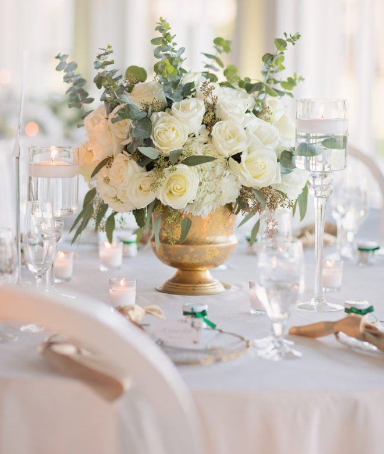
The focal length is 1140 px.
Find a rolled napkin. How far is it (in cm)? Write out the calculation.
Position in the image: (85, 367)
Edge pixels: (42, 343), (126, 389)
Apparent size = sqrt((126 - 42)**2 + (389 - 343)**2) = 96 px
Actual size ~ 14.4 cm
Depth = focal length * actual size / apparent size = 1140 * 14.4 / 96 = 171.0 cm
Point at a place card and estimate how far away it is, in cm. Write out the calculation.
Position in the image: (176, 332)
Edge pixels: (145, 329), (201, 334)
Apparent size = sqrt((201 - 145)**2 + (334 - 329)**2) = 56 px
Actual size ~ 9.0 cm
Depth = focal length * actual size / apparent size = 1140 * 9.0 / 56 = 183.2 cm
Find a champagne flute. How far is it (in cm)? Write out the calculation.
Position in the image: (39, 245)
Edge pixels: (35, 331), (40, 202)
Apparent size = sqrt((40 - 35)**2 + (331 - 202)**2) = 129 px
Actual size ~ 24.2 cm
Depth = focal length * actual size / apparent size = 1140 * 24.2 / 129 = 213.9 cm
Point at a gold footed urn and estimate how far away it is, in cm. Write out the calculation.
Position in the image: (198, 252)
Edge pixels: (169, 293), (231, 205)
Apparent size = sqrt((231 - 169)**2 + (293 - 205)**2) = 108 px
Actual size ~ 21.8 cm
Depth = focal length * actual size / apparent size = 1140 * 21.8 / 108 = 230.1 cm
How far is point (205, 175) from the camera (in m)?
2.17
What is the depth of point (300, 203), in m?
2.41
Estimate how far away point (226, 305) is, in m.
2.22
